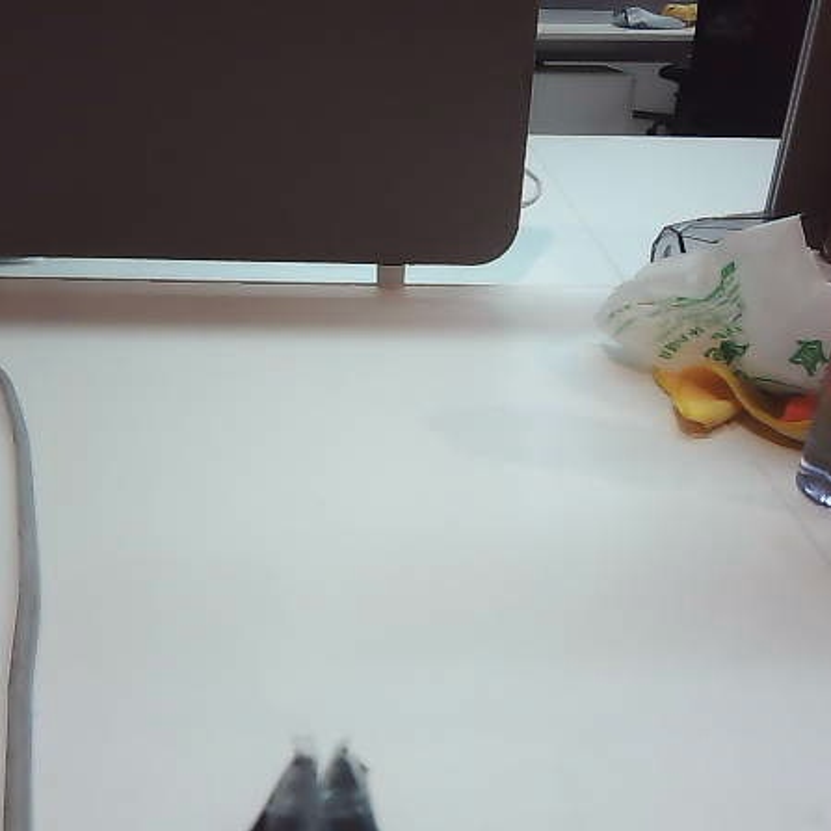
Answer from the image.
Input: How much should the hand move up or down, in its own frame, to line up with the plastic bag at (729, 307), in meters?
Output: Down: 0.10 m.
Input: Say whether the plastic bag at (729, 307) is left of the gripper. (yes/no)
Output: No.
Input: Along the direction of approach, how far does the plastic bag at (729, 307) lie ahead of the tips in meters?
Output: Approximately 0.37 m.
